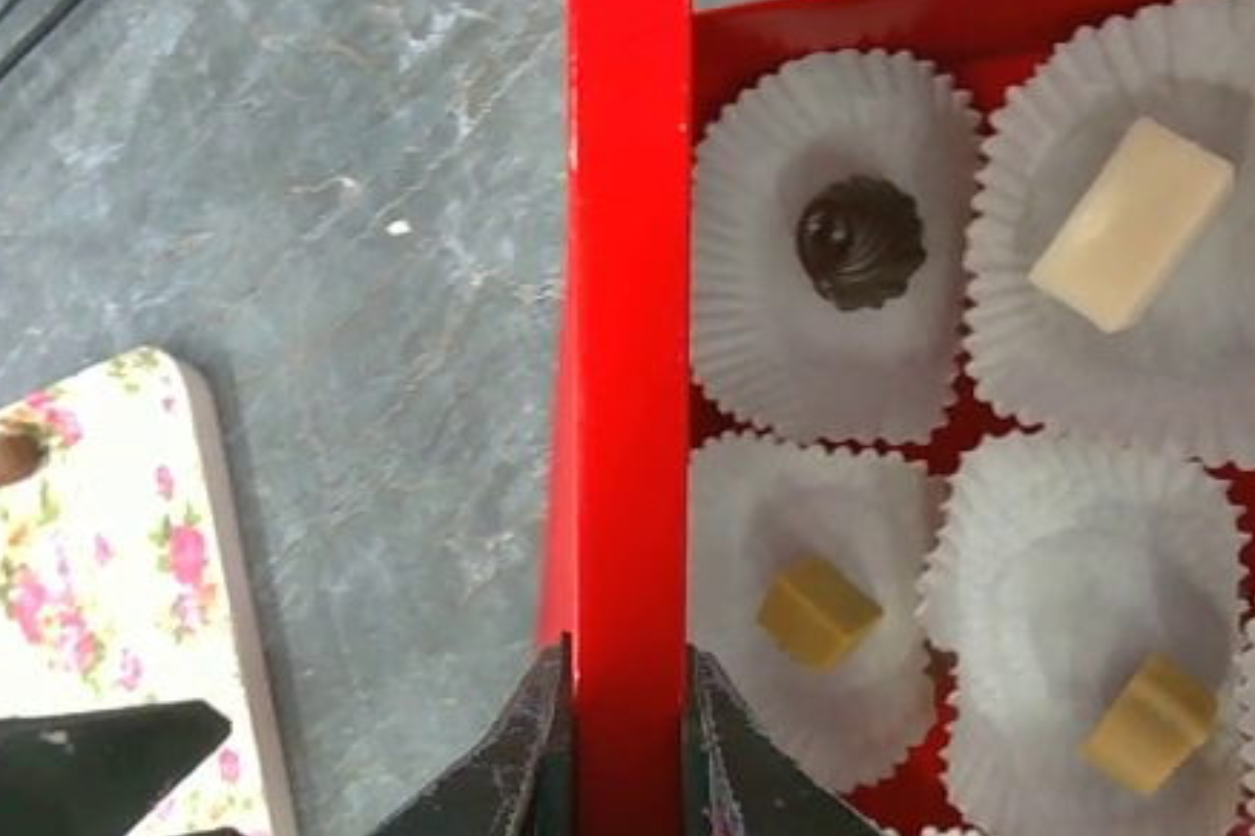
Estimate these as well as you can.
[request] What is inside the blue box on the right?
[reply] The box is red, not blue, and it holds white fluted paper cups with small sweet-looking pieces in them.
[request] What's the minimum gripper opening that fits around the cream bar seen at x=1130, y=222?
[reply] Best guess: 0.8 inches.
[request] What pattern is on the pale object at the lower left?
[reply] It has a floral pattern of pink flowers and green leaves on a pale background.
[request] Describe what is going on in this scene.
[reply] Dark gripper jaws are at either side of the upright edge of a red box, which holds small sweet-looking pieces in white fluted paper cups. To the left of the box is a grey, marble-look surface with a flower-patterned object on it.
